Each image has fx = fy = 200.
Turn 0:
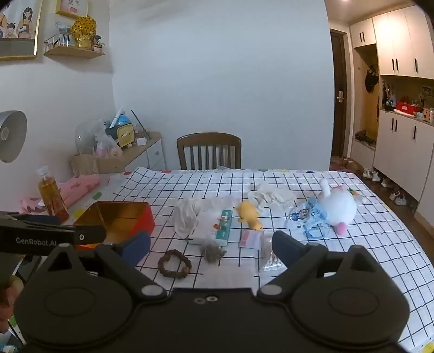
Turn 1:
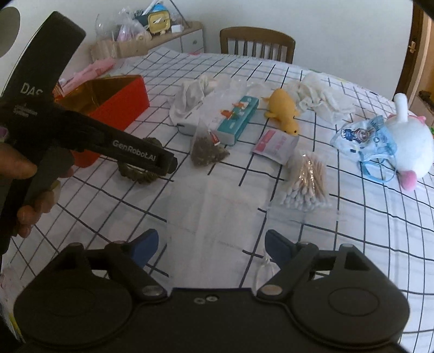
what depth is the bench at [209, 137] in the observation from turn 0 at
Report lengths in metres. 1.31
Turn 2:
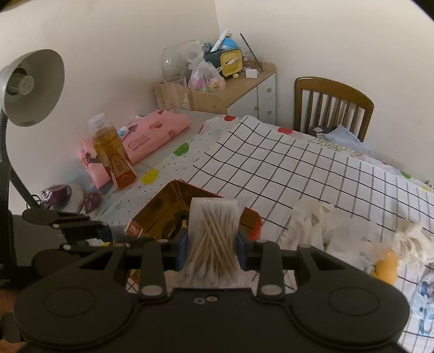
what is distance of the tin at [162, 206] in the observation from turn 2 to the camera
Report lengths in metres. 0.37
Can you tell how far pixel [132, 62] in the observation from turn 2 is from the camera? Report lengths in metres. 0.65
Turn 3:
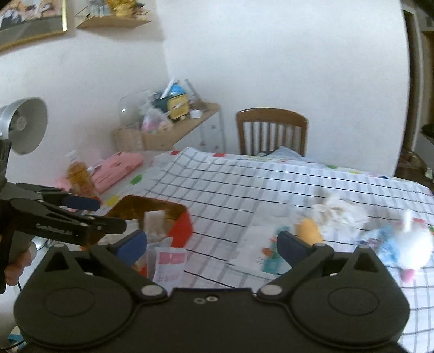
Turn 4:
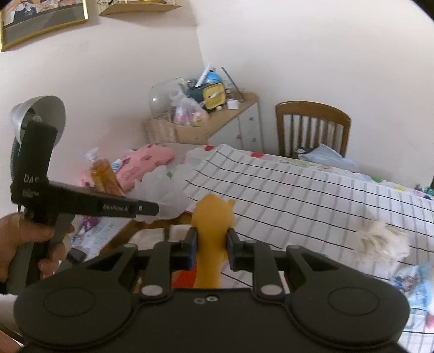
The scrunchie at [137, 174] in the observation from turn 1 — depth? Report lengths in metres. 0.23
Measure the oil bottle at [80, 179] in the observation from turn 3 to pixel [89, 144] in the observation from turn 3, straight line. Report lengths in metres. 0.41
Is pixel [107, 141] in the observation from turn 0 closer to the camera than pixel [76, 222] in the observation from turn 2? no
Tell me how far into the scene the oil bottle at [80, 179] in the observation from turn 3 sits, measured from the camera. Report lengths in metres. 0.48
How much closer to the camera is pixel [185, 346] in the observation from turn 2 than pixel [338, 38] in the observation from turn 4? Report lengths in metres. 0.65
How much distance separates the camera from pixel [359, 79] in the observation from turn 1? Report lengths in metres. 0.86
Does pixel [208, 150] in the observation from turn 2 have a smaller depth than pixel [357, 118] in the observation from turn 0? yes
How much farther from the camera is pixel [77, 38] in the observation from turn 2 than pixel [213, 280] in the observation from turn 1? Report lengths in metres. 0.26
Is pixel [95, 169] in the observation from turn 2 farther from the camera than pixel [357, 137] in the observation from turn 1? yes
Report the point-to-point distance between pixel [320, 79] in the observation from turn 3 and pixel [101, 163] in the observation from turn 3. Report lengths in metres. 1.25
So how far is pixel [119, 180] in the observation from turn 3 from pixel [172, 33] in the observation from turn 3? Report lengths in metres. 1.08
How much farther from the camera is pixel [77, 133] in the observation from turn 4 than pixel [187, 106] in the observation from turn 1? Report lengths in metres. 0.33
